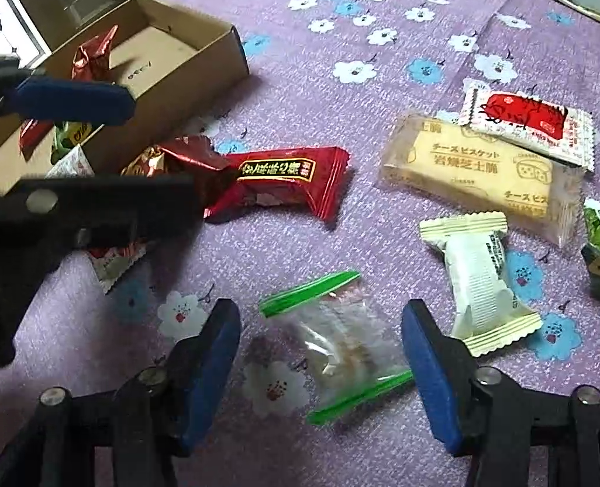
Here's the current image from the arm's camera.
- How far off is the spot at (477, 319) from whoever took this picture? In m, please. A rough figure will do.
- It's 0.10 m away.
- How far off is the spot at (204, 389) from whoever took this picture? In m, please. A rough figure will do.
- It's 0.08 m away.
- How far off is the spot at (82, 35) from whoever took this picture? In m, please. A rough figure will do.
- It's 0.26 m away.
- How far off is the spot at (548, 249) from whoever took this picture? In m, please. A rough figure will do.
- It's 0.12 m away.
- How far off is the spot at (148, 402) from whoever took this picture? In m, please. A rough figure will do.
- It's 0.07 m away.
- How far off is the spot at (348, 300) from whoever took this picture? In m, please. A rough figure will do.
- It's 0.13 m away.
